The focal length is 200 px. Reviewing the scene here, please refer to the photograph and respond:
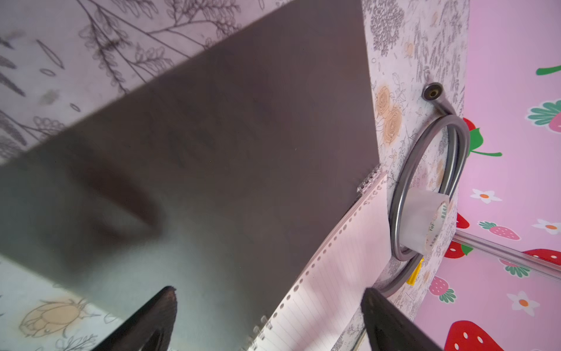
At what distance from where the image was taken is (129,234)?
0.326ft

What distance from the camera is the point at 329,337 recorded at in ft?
0.899

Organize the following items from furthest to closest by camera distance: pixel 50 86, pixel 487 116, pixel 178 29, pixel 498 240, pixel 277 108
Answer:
pixel 498 240 → pixel 487 116 → pixel 277 108 → pixel 178 29 → pixel 50 86

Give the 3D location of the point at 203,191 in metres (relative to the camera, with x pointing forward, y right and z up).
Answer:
(0.119, -0.048, -0.009)

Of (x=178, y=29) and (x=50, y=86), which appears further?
(x=178, y=29)

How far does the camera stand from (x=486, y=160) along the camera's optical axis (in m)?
0.496

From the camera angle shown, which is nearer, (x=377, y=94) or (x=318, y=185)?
(x=318, y=185)

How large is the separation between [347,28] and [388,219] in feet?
0.824

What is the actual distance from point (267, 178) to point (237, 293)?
8.9cm

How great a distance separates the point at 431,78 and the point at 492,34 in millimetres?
151

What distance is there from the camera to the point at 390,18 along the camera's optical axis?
195mm

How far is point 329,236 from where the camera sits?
0.709 feet

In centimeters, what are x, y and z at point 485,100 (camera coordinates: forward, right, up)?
(39.7, 39.3, 13.4)

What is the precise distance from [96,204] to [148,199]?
21 mm

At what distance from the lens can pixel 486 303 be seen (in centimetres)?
64.6

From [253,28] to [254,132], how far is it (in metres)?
0.056

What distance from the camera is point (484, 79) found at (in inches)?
14.71

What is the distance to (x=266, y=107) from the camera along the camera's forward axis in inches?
5.24

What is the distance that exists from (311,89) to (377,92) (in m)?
0.095

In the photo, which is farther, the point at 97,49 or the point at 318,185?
the point at 318,185

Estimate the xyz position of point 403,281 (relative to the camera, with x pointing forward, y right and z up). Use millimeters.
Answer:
(405, 252, -204)

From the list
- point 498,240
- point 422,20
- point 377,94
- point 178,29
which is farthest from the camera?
point 498,240

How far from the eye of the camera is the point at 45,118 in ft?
0.243
